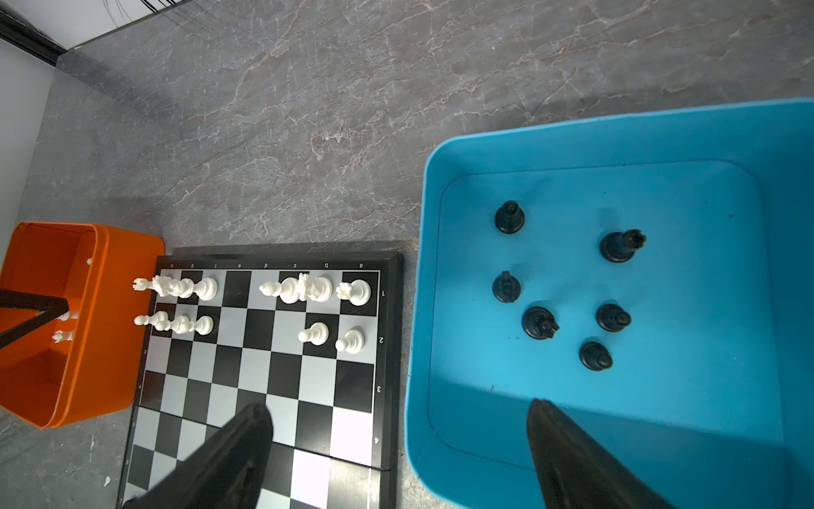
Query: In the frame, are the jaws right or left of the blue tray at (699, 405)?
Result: left
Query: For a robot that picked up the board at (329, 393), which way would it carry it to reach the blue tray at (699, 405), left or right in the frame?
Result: right
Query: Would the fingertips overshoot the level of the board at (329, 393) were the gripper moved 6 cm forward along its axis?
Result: no
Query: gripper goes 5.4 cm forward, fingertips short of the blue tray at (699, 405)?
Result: no
